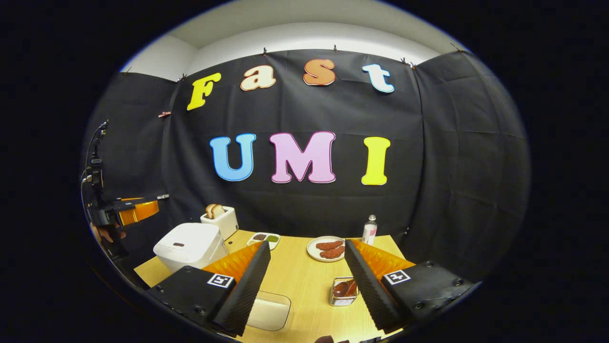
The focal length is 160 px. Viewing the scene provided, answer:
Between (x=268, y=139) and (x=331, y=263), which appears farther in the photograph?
(x=268, y=139)

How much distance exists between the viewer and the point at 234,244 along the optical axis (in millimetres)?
667

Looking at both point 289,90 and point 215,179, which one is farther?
point 215,179

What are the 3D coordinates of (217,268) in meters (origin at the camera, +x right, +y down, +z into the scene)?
(-0.065, 0.079, 0.077)

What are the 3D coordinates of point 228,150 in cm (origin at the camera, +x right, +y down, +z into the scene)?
(-46.9, -16.4, 83.4)

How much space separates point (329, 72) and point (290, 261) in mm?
1201

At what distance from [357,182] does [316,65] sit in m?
0.893

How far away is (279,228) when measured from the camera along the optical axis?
88.6 cm

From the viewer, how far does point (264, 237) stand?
2.470 feet

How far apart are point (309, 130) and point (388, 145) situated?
46.9 cm

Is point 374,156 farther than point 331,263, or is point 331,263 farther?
point 374,156

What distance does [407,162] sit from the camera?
2.549 ft

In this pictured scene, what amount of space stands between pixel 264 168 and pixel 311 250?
0.558 metres

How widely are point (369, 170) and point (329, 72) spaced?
746 mm

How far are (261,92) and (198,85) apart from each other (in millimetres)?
527

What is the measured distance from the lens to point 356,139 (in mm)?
788

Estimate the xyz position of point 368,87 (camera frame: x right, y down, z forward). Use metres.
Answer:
(0.395, -0.618, 0.744)

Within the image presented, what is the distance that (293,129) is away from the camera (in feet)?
2.629

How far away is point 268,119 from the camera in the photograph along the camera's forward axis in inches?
31.43

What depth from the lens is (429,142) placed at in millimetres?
702

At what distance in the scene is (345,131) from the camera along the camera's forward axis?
0.788m
